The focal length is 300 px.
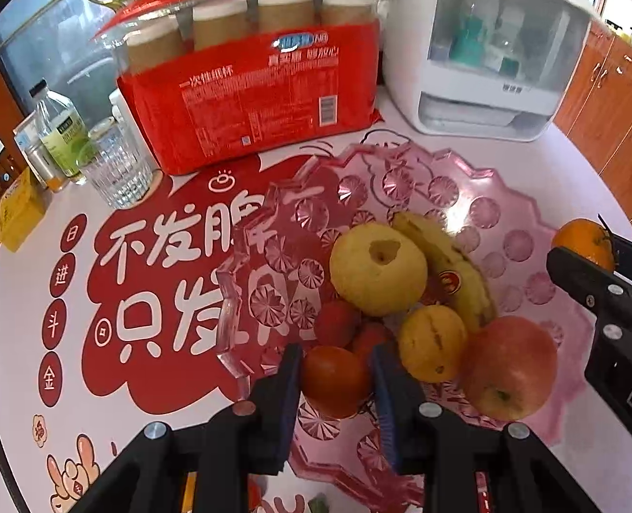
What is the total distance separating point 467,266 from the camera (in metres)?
0.20

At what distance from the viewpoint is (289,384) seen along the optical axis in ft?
0.29

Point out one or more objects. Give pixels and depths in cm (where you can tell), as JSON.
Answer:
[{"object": "yellow box", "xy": [20, 215]}, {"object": "small yellow fruit", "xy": [432, 343], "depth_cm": 16.7}, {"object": "red tomato", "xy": [335, 379], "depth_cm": 9.9}, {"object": "red apple", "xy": [509, 367], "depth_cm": 12.8}, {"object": "white cabinet appliance", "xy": [487, 49], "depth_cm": 24.3}, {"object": "pink glass fruit bowl", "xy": [487, 194]}]

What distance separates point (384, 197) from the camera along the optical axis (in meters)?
0.25

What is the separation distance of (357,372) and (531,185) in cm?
36.8

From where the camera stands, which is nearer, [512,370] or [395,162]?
[512,370]

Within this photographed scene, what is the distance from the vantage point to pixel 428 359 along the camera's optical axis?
169 millimetres

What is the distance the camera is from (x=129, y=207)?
1.052ft

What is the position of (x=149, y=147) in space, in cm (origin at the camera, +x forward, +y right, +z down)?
(29.8, -19.9, -13.3)

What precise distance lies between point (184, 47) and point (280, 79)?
10.6 cm

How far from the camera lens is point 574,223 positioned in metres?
0.10

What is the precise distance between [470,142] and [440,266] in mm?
247

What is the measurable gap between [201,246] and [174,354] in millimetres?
109

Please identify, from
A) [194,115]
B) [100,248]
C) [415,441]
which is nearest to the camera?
[415,441]

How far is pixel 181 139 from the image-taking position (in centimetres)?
28.6

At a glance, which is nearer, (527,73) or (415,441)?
(415,441)

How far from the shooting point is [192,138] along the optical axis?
290 millimetres

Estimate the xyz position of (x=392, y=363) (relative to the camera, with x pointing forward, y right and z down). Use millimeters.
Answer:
(99, 27, 38)
